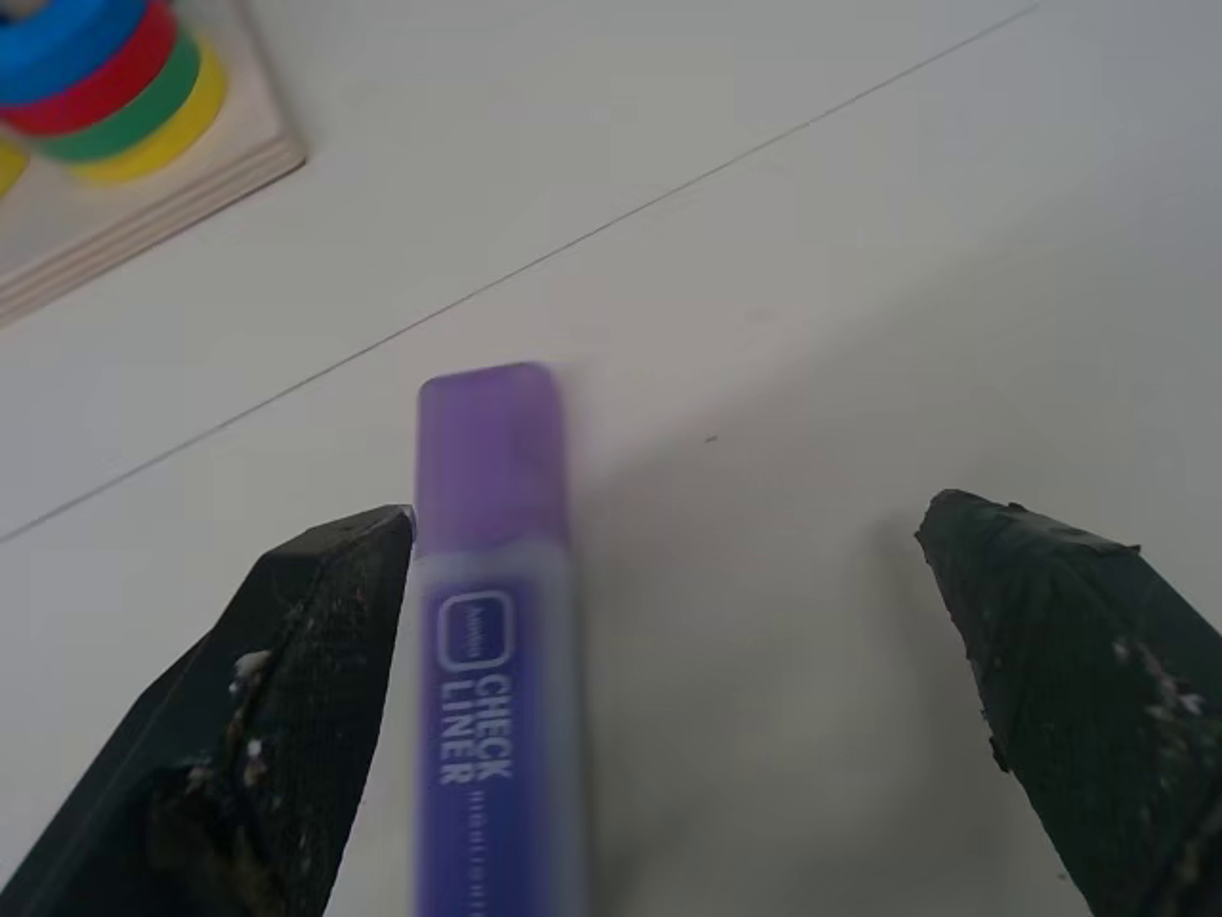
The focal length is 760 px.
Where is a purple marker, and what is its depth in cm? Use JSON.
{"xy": [503, 826], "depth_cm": 10.5}
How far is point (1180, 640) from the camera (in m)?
0.064
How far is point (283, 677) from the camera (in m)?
0.064
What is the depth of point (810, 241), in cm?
15.3
